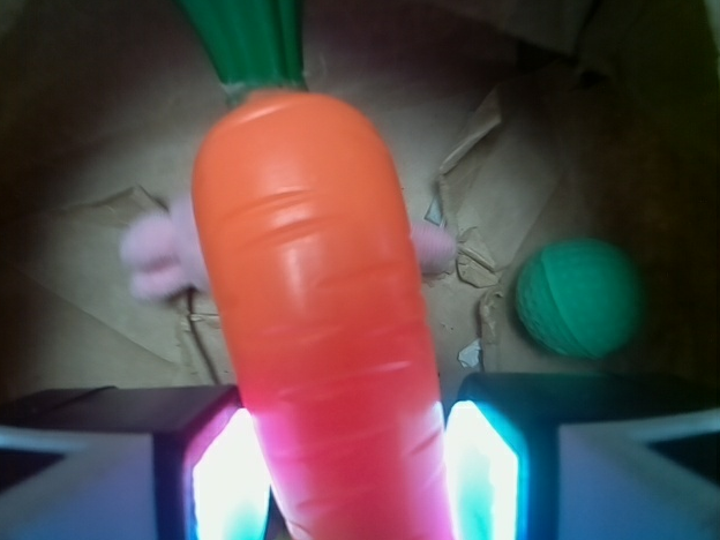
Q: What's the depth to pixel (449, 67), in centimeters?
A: Approximately 14.4 centimeters
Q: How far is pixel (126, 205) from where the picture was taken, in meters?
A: Approximately 0.141 meters
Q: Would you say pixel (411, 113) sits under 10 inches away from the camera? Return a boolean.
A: True
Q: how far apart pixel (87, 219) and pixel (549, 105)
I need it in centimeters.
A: Approximately 18.5 centimeters
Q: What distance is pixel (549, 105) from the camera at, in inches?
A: Approximately 5.7 inches
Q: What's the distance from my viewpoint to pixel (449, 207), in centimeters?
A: Approximately 14.9 centimeters
